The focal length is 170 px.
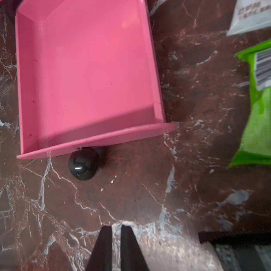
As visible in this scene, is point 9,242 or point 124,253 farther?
point 9,242

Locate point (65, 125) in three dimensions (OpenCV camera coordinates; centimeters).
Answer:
(-8.5, -1.2, 19.7)

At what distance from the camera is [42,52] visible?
0.221 meters

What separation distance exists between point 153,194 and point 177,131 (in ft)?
0.178

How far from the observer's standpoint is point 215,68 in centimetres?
13.7

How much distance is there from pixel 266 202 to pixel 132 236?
8.9 cm

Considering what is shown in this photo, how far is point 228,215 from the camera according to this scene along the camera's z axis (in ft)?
0.406

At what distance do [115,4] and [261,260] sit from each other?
215 mm

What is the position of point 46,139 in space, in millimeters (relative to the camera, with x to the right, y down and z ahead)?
(-115, 5, 206)

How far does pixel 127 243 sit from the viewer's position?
0.077 metres

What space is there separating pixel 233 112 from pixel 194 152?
3.7cm

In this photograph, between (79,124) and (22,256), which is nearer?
(79,124)

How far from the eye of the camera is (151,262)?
5.65 inches

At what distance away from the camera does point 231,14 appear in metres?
0.135

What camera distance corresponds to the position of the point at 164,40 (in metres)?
0.157

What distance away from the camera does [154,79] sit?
0.116 meters

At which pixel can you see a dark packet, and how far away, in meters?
(262,253), 0.094 meters
